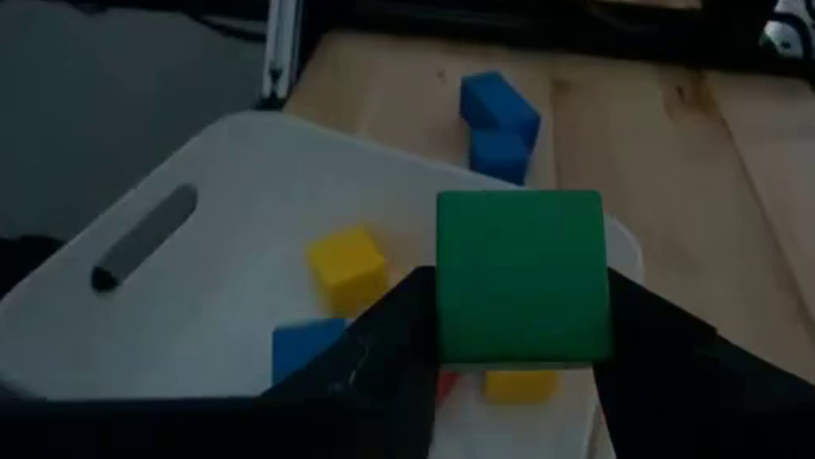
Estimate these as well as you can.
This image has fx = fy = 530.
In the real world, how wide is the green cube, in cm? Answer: 2.7
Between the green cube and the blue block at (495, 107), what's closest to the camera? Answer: green cube
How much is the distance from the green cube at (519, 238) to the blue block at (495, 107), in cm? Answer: 27.5
